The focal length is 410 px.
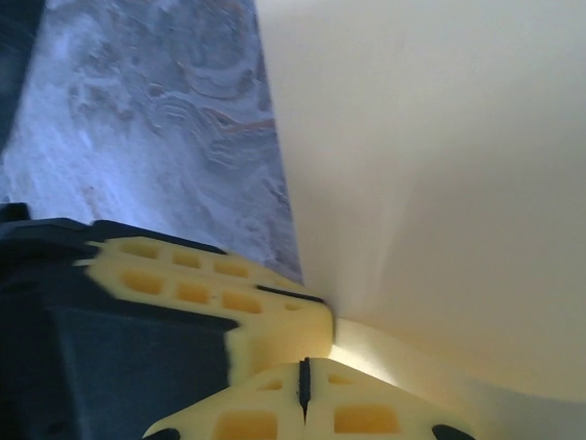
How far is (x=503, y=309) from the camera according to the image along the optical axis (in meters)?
0.081

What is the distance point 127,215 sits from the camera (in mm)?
224

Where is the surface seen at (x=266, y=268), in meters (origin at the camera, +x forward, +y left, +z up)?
(0.125, 0.008, -0.015)

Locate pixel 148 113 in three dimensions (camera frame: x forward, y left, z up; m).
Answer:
(0.187, 0.066, 0.049)

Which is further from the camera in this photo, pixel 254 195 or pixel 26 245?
pixel 254 195

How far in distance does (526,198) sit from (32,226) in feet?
0.370

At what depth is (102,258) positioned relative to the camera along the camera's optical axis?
9.8 centimetres

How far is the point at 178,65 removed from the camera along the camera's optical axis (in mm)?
161

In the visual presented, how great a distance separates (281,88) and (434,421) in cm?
9.4

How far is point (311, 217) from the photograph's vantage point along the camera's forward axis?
118mm

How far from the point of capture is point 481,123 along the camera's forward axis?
0.259ft

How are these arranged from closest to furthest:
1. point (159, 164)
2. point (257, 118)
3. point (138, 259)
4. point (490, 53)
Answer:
point (490, 53) → point (138, 259) → point (257, 118) → point (159, 164)

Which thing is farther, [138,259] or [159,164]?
[159,164]

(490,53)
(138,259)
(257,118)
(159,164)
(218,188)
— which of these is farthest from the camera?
(159,164)

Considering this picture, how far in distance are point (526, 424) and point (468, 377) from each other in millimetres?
13

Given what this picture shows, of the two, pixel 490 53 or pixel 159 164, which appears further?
pixel 159 164

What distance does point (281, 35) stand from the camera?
0.117 m

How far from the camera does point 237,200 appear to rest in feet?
0.474

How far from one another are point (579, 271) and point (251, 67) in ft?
0.337

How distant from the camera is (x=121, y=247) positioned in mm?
108

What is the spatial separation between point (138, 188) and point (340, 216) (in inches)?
5.35

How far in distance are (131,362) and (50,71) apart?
292mm

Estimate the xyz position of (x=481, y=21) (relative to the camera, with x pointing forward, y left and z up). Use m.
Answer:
(0.076, -0.036, 0.038)
